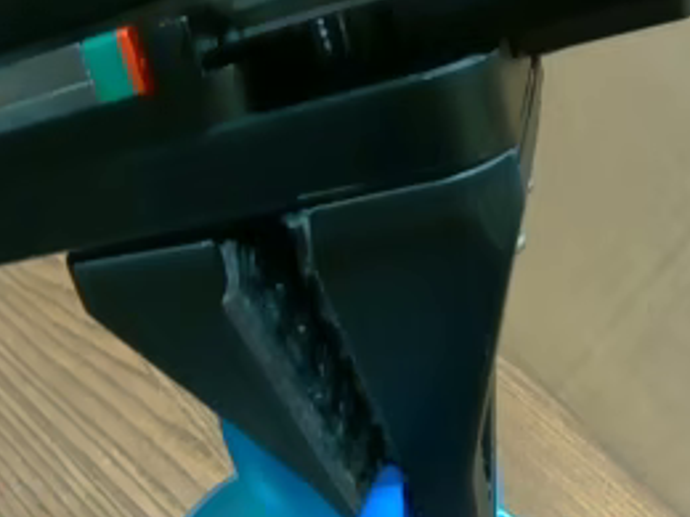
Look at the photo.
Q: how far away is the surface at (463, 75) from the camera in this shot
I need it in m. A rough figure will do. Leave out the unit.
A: 0.07
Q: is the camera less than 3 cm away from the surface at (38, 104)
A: No.
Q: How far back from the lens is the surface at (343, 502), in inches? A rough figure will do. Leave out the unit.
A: 4
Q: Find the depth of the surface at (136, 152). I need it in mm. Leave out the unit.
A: 81
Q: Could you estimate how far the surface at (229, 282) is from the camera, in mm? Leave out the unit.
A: 85
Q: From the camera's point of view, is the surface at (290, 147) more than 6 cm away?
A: Yes.
